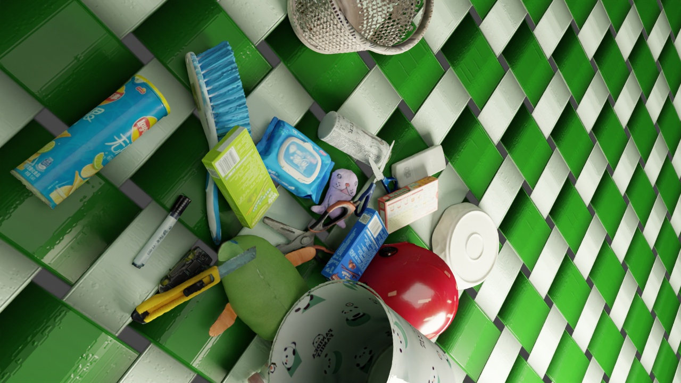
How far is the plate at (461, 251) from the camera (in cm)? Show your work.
Edge pixels: (462, 202), (462, 290)
Physical span across the view ≈ 20.5 cm
Span in the image = 290 - 202 = 88 px
Focal length ≈ 490 px
Depth = focal length * physical span / span in the image = 490 * 20.5 / 88 = 114.1 cm
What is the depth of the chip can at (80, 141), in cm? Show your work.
Edge pixels: (29, 190), (158, 90)
Physical span across the view ≈ 22.7 cm
Span in the image = sqrt((158 - 29)^2 + (190 - 90)^2) = 163 px
Depth = focal length * physical span / span in the image = 490 * 22.7 / 163 = 68.2 cm
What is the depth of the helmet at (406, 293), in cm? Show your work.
Edge pixels: (377, 251), (455, 315)
Physical span across the view ≈ 20.0 cm
Span in the image = sqrt((455 - 377)^2 + (315 - 251)^2) = 101 px
Depth = focal length * physical span / span in the image = 490 * 20.0 / 101 = 97.0 cm
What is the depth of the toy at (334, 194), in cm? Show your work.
Edge pixels: (353, 172), (329, 216)
Physical span across the view ≈ 9.5 cm
Span in the image = sqrt((353 - 329)^2 + (216 - 172)^2) = 50 px
Depth = focal length * physical span / span in the image = 490 * 9.5 / 50 = 93.1 cm
